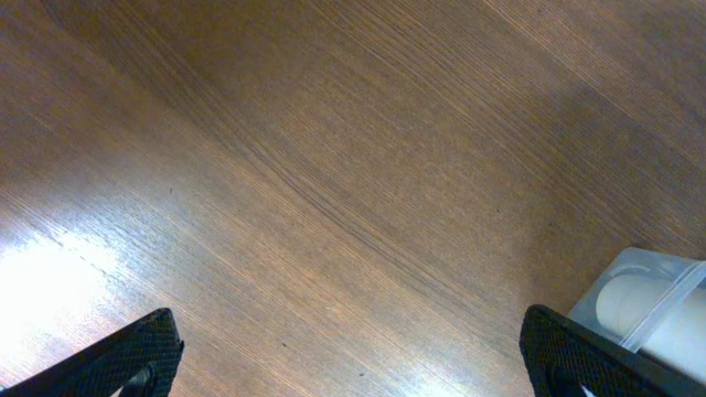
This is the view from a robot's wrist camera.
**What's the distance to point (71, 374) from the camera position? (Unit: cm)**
Around 6.1 cm

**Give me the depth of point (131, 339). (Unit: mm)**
Around 76 mm

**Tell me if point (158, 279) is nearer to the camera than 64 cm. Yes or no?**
Yes

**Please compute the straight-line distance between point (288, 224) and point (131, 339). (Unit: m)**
Around 0.304 m

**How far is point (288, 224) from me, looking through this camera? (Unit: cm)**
Around 37.9 cm

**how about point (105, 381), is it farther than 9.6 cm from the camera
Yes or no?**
No

